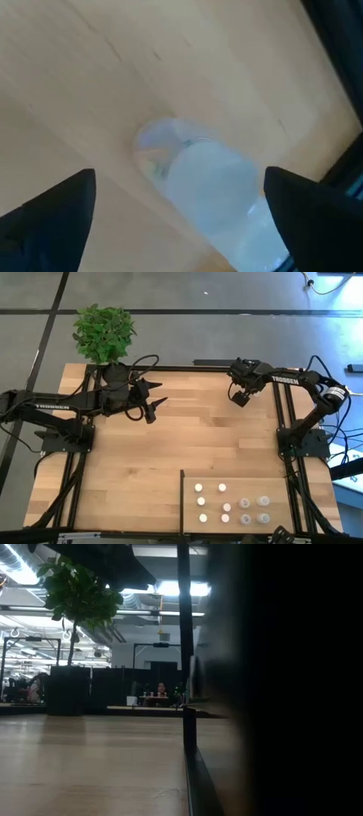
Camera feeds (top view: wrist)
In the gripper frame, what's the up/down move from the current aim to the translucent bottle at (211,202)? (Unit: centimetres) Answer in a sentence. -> I'd say 0.4 centimeters down.
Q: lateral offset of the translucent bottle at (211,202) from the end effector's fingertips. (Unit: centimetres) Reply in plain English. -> 1.1 centimeters right to line up with the translucent bottle at (211,202).
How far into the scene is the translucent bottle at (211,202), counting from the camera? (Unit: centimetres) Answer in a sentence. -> Its depth is about 10.5 centimeters.
